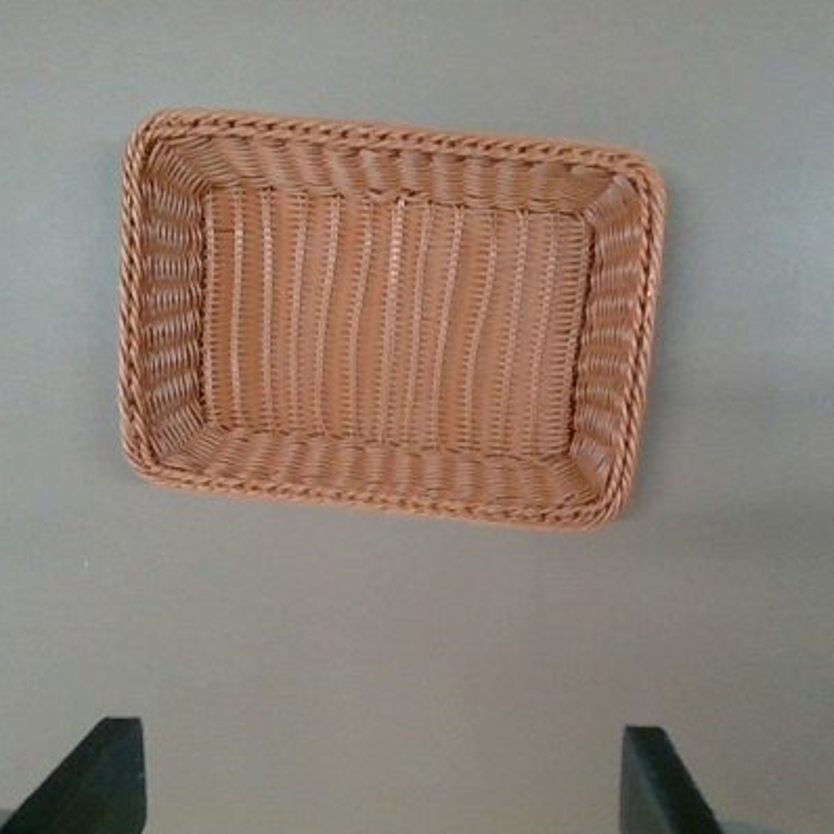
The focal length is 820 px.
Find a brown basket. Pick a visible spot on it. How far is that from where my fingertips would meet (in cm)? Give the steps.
Where the fingertips would meet: at (385, 770), depth ~ 16.4 cm
Brown basket: at (380, 317), depth ~ 58.0 cm
Ahead = object depth - fingertip depth = 58.0 - 16.4 = 41.6 cm
Right of the fingertips ~ -2.9 cm
Down from the fingertips ~ -16.6 cm
Straight-line distance = sqrt(ahead**2 + right**2 + down**2) = sqrt(41.6**2 + (-2.9)**2 + (-16.6)**2) = 44.9 cm
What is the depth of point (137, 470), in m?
0.552
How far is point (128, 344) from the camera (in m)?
0.537
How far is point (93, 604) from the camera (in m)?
0.634
